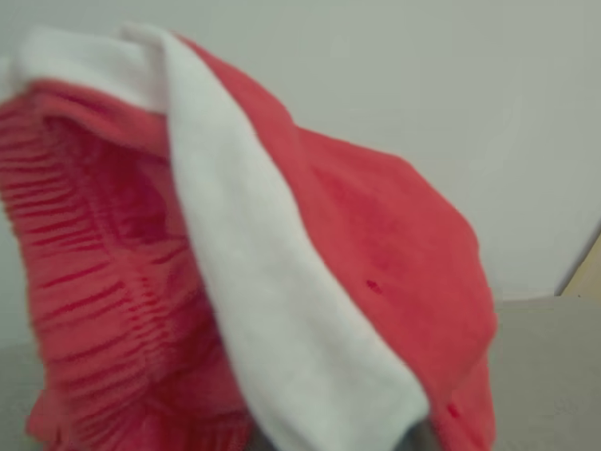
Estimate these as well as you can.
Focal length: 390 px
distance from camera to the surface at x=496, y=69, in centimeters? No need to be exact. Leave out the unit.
59

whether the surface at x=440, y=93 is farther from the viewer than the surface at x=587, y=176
No

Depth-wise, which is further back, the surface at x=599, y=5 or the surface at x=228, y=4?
surface at x=599, y=5

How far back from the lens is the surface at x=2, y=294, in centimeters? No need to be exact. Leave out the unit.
52

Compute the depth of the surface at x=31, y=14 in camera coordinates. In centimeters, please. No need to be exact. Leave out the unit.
42

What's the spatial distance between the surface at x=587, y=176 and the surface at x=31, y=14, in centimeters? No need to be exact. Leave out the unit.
88

